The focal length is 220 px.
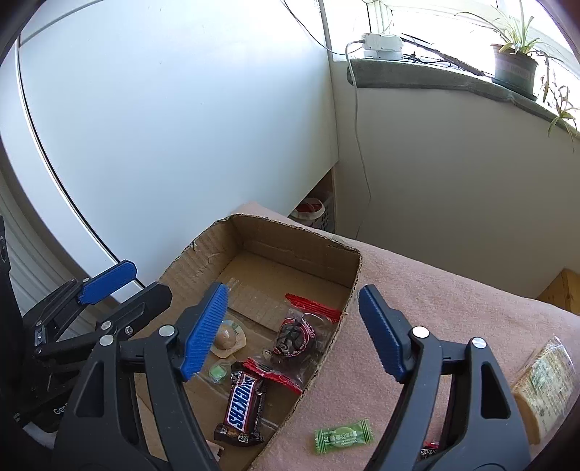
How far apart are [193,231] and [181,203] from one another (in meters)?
0.048

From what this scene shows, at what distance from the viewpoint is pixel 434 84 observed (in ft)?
1.134

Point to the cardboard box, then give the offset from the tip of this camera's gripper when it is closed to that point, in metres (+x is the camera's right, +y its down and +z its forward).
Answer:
(357,275), offset (0.049, -0.001, 0.034)

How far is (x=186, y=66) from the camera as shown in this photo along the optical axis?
203 millimetres

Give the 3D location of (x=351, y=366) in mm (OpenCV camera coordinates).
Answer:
(52, 121, 164)

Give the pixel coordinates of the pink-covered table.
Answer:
[453,290]

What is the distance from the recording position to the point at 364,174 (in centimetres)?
61.8

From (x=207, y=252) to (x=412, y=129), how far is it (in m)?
0.521

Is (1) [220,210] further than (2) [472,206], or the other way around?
(2) [472,206]

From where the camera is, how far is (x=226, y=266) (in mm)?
261

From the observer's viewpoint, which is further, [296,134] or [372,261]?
[296,134]

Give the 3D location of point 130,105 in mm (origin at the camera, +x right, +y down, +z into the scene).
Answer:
(-177, -136, 169)

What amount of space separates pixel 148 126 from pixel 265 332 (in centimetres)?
25.9

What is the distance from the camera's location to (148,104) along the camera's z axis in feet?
0.614

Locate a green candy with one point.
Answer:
(343, 440)

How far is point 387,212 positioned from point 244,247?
52.3 cm

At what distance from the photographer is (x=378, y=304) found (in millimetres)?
90

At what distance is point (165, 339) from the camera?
0.065 metres

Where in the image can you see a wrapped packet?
(547, 380)

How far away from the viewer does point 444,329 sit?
0.535 feet

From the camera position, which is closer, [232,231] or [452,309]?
[452,309]
